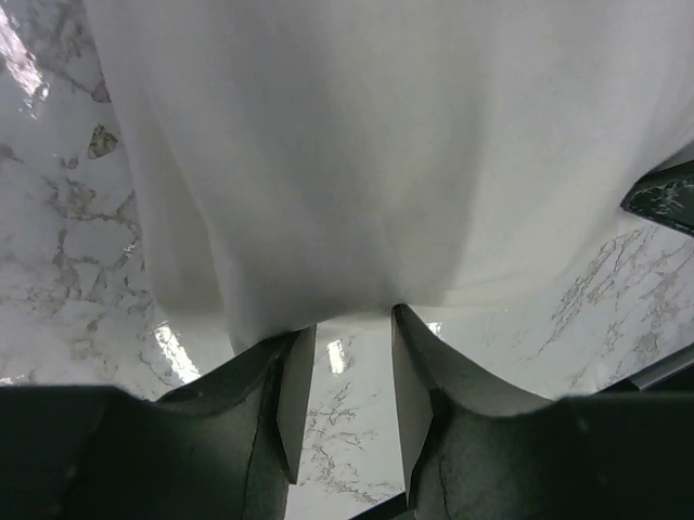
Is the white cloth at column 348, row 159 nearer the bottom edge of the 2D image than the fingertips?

No.

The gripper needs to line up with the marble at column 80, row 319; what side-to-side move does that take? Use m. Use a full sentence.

Measured left/right from the fingertips, the marble at column 80, row 319 sits 0.080 m left.

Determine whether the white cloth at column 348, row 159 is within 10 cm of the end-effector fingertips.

yes

